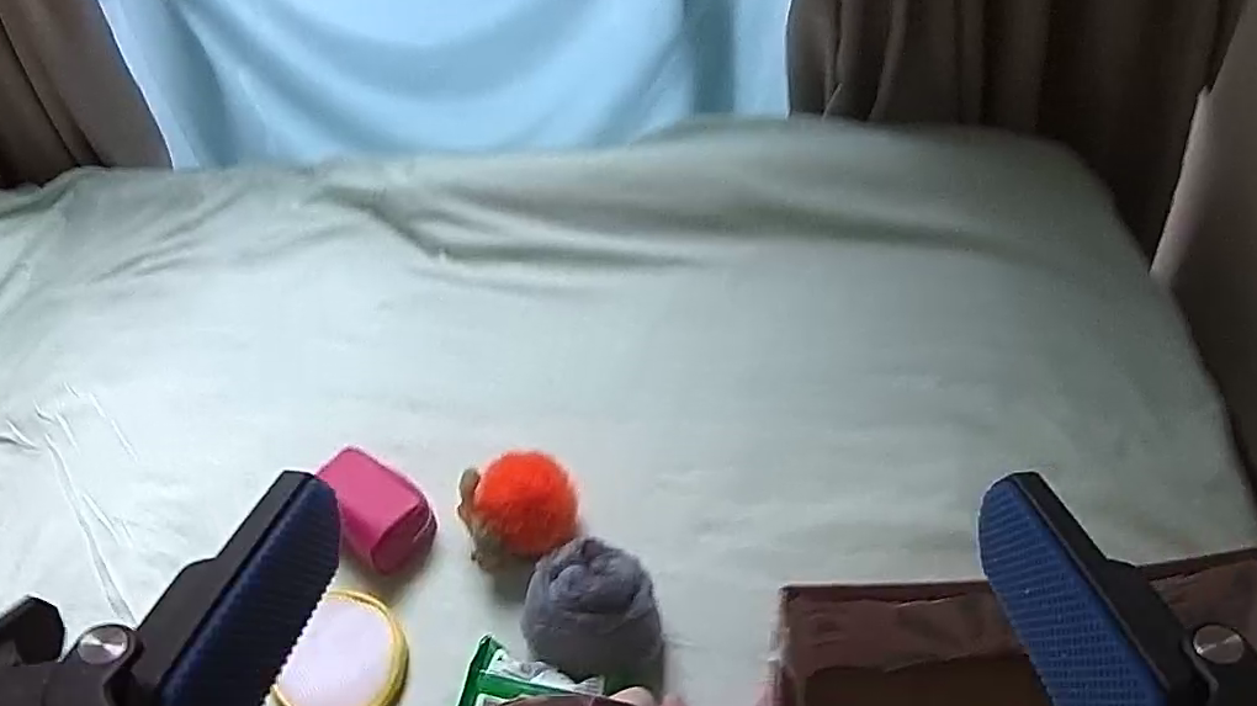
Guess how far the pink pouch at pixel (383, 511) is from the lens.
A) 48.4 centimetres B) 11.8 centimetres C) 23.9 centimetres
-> A
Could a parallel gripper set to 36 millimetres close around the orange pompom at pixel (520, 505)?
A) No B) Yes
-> A
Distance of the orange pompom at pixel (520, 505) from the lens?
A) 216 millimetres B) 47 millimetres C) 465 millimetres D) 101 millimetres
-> C
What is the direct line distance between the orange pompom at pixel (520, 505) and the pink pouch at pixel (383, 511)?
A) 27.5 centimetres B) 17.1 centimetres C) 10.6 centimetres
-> C
